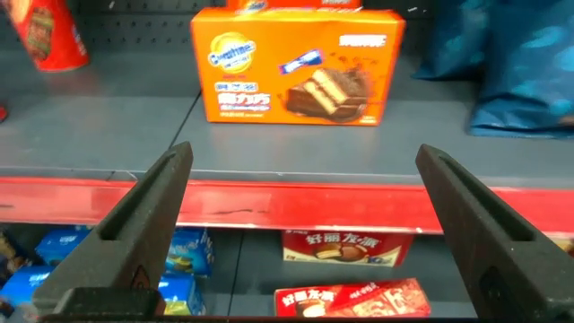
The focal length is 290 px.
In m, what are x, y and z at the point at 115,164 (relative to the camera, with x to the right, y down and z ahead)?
(-0.151, 0.003, 0.256)

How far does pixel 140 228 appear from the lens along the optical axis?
0.080 metres

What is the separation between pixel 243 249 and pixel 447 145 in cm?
51.3

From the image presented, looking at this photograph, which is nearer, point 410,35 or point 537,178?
point 537,178

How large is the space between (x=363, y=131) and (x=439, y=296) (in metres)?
0.479

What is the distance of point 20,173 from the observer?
0.253 metres

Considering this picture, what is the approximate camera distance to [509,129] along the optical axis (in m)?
0.293

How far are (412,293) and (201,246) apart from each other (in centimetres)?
38.7

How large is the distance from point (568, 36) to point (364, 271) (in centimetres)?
51.7

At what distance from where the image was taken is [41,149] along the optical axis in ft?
0.899

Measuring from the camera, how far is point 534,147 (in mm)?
279

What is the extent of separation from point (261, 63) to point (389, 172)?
0.513ft

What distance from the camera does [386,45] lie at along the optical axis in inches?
10.65

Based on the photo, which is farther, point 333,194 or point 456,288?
point 456,288

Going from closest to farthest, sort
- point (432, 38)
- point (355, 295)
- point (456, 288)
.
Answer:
point (432, 38)
point (355, 295)
point (456, 288)

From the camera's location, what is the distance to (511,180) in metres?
0.243

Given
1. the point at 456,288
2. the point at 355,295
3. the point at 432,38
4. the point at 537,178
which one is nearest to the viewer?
the point at 537,178

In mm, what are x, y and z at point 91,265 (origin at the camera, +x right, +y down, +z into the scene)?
(-45, 24, 67)

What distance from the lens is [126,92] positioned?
36.4 centimetres

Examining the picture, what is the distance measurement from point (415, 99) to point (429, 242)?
45.2cm

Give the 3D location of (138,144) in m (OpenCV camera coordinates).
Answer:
(-0.141, -0.015, 0.279)

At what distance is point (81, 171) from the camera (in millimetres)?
251

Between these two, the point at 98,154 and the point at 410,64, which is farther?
the point at 410,64
